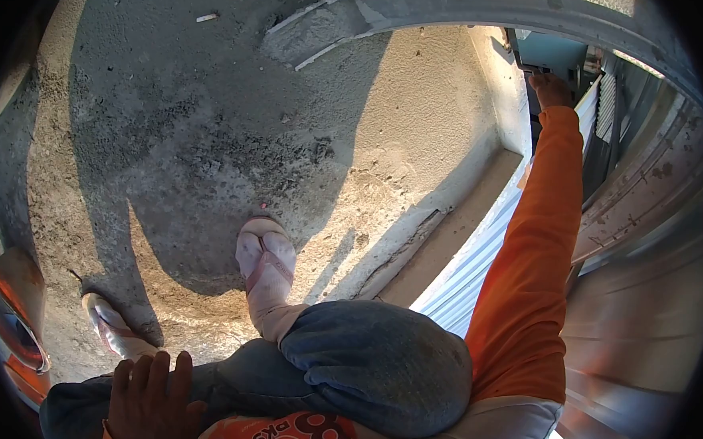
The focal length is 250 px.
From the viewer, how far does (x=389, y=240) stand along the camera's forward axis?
1.945 feet

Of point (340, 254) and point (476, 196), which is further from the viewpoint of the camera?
point (476, 196)

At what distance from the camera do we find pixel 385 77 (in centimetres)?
37.2

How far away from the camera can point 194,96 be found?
0.250 meters

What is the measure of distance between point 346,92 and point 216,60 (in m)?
0.208

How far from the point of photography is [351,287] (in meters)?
0.600

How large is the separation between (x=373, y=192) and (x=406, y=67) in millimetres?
258

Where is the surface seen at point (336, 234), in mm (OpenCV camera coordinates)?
(-31, 31, 499)

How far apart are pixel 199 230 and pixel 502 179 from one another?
73.4 cm

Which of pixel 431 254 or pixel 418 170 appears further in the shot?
pixel 431 254

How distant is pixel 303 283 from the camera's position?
0.515 metres

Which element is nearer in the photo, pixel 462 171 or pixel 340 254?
pixel 340 254

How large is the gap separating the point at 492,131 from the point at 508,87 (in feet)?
0.563

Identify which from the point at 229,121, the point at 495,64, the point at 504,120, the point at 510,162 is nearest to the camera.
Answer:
the point at 229,121

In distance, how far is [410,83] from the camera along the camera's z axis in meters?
0.402

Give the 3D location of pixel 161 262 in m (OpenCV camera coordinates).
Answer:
(-0.327, 0.073, 0.325)

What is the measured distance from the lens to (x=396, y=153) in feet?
1.537

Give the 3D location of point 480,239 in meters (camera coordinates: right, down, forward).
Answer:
(0.353, 0.055, 0.608)

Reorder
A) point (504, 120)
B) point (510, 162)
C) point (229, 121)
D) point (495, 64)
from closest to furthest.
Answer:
point (229, 121), point (495, 64), point (504, 120), point (510, 162)

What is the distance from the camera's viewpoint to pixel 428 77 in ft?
1.347

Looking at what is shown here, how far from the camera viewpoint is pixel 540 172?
0.253m

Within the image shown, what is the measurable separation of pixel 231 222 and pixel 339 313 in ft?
0.777

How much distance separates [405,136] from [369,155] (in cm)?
8.8
